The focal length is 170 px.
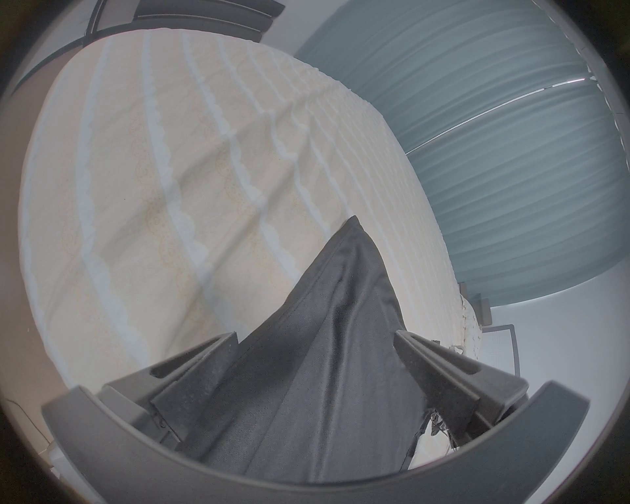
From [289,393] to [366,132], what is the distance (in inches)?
27.52

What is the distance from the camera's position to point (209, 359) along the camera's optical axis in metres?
0.064

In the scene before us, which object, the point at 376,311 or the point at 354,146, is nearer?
the point at 376,311

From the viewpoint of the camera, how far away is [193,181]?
12.5 centimetres

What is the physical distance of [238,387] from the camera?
103mm

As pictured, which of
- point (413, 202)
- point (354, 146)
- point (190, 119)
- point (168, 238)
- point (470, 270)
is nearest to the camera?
point (168, 238)

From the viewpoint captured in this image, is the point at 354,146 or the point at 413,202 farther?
the point at 413,202

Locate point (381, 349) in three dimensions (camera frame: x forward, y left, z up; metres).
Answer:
(0.226, -0.101, -0.148)

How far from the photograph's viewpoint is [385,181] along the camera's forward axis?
17.48 inches

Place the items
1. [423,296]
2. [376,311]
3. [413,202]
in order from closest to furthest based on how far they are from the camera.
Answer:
[376,311] < [423,296] < [413,202]

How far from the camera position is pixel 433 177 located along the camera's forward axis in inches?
45.64

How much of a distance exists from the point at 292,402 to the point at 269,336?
0.241 ft

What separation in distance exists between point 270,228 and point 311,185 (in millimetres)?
98

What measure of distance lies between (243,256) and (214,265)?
2.7 cm

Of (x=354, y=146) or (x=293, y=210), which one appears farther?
(x=354, y=146)

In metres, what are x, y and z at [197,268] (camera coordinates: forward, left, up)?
(0.116, 0.090, -0.013)

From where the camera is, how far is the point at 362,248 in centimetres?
24.8

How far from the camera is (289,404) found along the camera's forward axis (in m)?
0.127

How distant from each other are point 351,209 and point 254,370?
25.8 centimetres

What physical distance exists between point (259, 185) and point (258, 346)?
0.511 ft

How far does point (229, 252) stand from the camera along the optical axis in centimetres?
13.5

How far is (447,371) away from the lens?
4.5 centimetres

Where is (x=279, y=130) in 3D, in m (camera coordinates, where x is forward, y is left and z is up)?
(0.210, 0.050, 0.174)
